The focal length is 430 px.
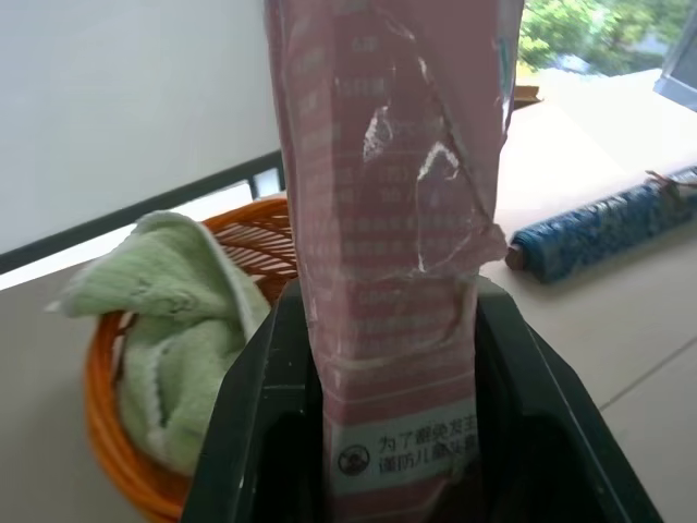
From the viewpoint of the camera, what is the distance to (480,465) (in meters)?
0.061

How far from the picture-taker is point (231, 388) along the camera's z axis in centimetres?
6.1

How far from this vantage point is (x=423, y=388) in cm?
5.7

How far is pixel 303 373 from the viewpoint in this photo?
2.38 inches

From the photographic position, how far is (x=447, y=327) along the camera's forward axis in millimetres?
57

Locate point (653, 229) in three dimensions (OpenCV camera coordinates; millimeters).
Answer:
(341, -38, 474)

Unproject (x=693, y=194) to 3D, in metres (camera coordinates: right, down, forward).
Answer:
(0.386, -0.077, 0.474)

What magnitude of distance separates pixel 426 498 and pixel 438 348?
0.021m

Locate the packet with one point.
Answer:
(392, 252)

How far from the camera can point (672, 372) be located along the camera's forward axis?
37.1 centimetres

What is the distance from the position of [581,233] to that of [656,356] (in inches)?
5.26

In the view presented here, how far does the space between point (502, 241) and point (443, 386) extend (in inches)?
0.88

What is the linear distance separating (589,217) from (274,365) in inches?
18.39

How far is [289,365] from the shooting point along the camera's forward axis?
0.203 ft

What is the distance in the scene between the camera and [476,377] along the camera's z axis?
0.066 m
